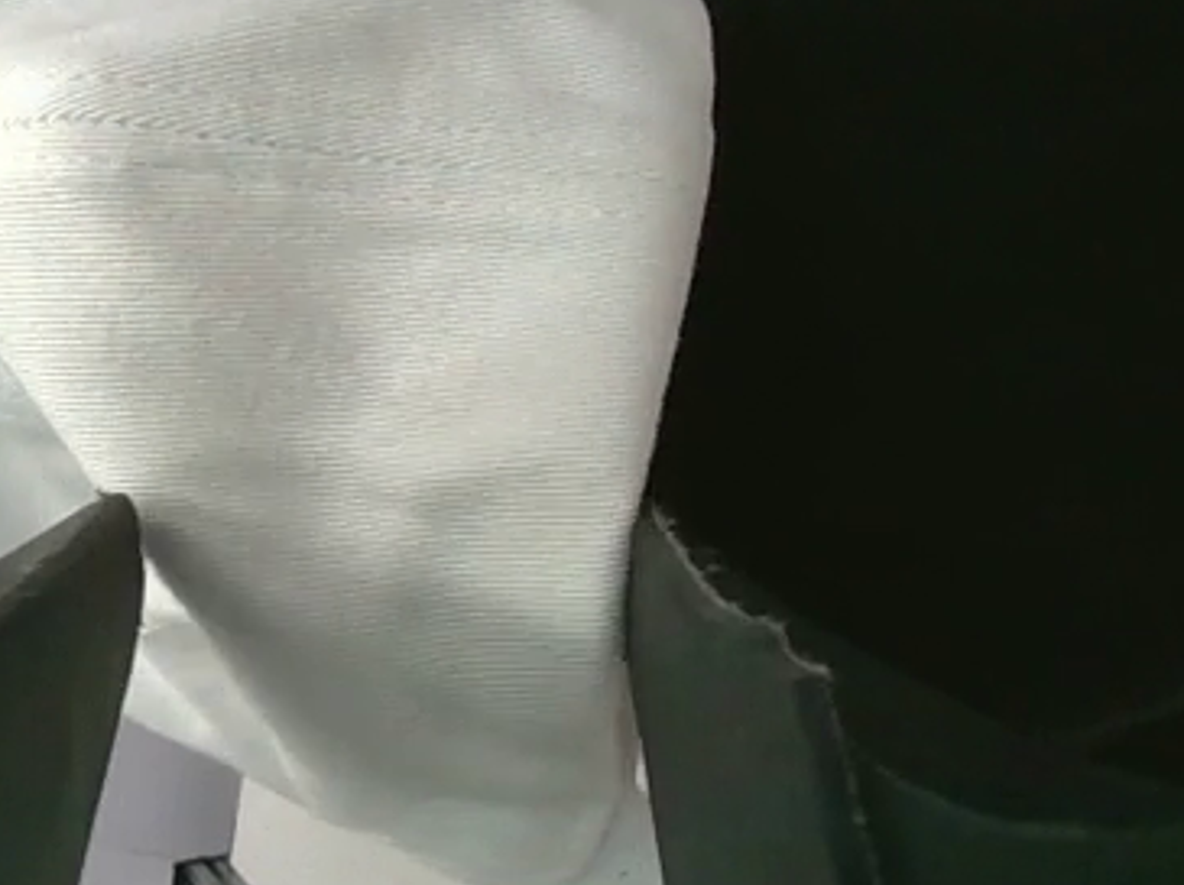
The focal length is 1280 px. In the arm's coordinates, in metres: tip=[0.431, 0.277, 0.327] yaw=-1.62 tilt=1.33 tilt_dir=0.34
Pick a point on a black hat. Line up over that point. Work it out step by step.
Black hat: at (1075, 312)
Spot straight below the gripper: (378, 536)
Error right in the image ≈ 0.032 m
Error up in the image ≈ 0.037 m
Image right, in the arm's axes = (cos(yaw), sin(yaw)) = (cos(-1.62), sin(-1.62)) = (-0.049, -0.999)
Image up, in the arm's axes = (-sin(yaw), cos(yaw)) = (0.999, -0.049)
Move = error right * image right + error up * image up = 0.032 * (-0.049, -0.999) + 0.037 * (0.999, -0.049) = (0.035, -0.034) m
Target = tip + move = (0.431, 0.277) + (0.035, -0.034) = (0.466, 0.243) m
Distance to move = sqrt(0.035^2 + (-0.034)^2) = 0.049 m
Lined up before the move (within 0.02 m)? 0.049 >= 0.02, so no
